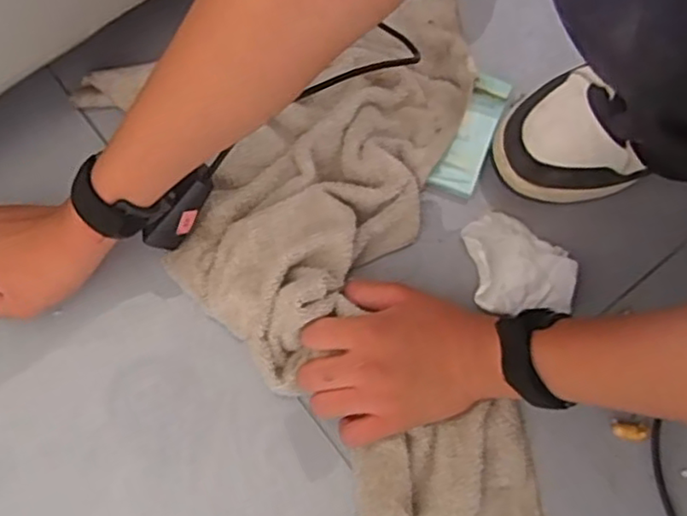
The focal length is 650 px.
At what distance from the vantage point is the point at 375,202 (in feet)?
1.696

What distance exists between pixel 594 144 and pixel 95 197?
0.367 metres

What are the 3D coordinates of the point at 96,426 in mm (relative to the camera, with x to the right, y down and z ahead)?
(-186, 127, 480)

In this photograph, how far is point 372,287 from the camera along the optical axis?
486mm

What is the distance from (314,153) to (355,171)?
37 millimetres

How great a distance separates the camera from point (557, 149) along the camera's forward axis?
50.5 centimetres

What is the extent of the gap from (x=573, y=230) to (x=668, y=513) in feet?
0.771

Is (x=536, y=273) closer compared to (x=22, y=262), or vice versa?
(x=22, y=262)

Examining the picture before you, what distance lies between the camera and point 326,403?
46.5 centimetres

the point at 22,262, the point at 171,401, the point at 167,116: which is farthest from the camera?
the point at 171,401

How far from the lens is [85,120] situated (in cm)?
55.6

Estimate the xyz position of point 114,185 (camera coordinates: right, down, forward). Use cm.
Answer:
(-14.8, -4.7, 41.4)

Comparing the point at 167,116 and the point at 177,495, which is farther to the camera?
the point at 177,495

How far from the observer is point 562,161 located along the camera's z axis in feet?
1.653

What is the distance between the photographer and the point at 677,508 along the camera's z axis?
0.488m

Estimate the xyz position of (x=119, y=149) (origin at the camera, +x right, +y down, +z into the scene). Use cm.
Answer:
(-14.0, -6.8, 39.8)

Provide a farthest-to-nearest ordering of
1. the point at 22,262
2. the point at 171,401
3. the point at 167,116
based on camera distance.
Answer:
the point at 171,401 > the point at 22,262 > the point at 167,116

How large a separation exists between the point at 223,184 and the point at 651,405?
0.339 meters

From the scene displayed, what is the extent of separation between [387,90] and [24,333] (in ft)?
1.164

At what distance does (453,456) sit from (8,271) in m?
0.342

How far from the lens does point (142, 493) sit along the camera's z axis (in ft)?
1.538

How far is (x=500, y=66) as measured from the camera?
1.959 feet
